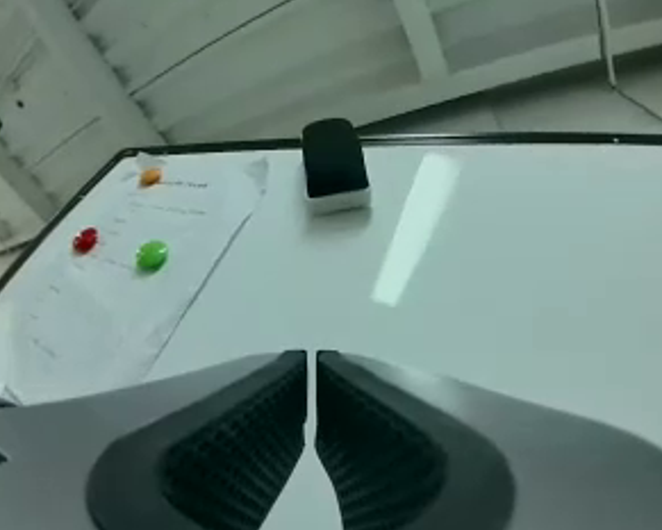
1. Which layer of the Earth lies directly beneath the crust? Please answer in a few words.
The mantle.
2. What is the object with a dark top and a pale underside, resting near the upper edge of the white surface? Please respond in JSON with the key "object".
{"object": "whiteboard eraser"}
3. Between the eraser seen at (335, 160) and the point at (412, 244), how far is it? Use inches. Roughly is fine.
4 in
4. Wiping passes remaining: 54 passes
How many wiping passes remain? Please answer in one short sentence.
There are 54 wiping passes remaining.
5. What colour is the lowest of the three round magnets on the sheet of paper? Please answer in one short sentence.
The lowest magnet is green.
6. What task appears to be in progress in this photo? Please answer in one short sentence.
The gripper appears to be approaching a whiteboard, possibly to pick up the eraser and wipe the board.
